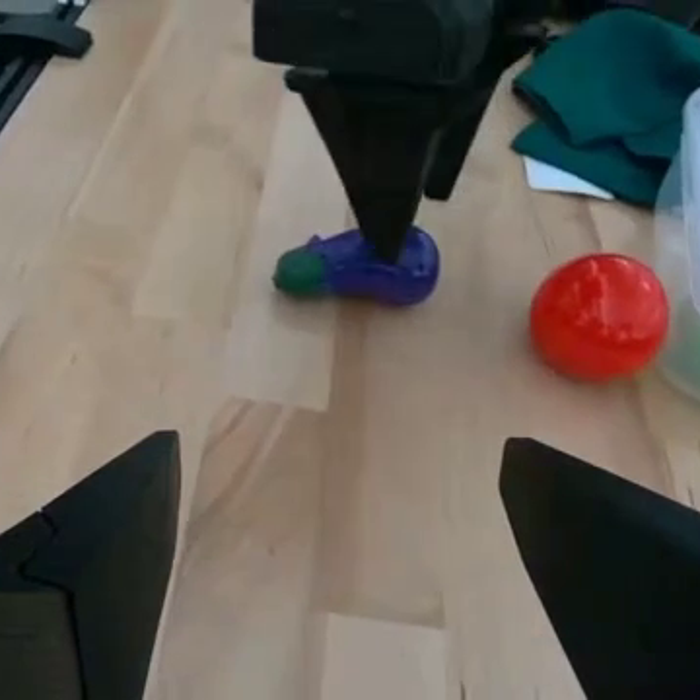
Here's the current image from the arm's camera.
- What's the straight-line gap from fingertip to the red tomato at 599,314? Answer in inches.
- Around 7.6 in
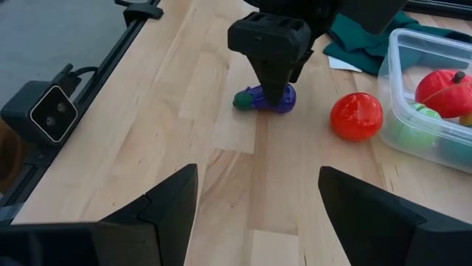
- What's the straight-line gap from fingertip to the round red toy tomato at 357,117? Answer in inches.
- Around 7.6 in
